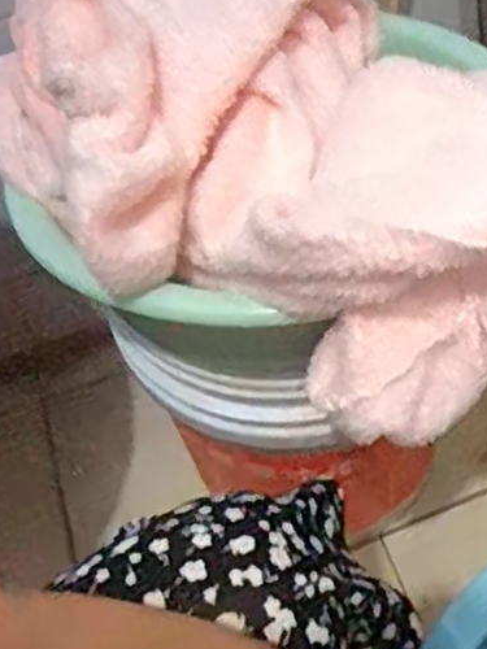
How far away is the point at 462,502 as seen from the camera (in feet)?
2.952

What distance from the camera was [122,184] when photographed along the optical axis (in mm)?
431

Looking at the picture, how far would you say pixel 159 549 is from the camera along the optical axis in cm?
39.4

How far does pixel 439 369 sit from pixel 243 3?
237 mm

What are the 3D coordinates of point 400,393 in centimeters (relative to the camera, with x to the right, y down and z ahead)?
(8.0, 3.5, 42.5)

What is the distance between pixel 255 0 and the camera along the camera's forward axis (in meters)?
0.478

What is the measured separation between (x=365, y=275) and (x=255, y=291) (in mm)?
92

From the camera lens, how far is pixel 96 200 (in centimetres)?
42.9

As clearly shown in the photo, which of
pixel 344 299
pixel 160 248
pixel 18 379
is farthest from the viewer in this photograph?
pixel 18 379

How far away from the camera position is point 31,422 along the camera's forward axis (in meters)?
0.903

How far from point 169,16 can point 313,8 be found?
0.097 meters

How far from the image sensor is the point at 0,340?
0.857 metres

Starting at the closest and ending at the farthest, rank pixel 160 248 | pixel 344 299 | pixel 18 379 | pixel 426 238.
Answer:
pixel 426 238 < pixel 344 299 < pixel 160 248 < pixel 18 379

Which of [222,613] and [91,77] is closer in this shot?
[222,613]

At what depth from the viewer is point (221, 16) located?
1.549ft

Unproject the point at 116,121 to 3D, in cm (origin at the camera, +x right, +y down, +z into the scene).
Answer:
(-6.6, -10.6, 44.3)

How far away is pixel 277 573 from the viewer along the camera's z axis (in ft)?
1.245

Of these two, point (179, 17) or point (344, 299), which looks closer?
point (344, 299)

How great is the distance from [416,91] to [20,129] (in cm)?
27.0

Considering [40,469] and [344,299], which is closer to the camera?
[344,299]

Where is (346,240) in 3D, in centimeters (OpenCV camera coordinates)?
(4.6, -3.8, 37.4)

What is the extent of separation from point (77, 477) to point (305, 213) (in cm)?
60.4

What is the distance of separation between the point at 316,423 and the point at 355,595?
225 mm
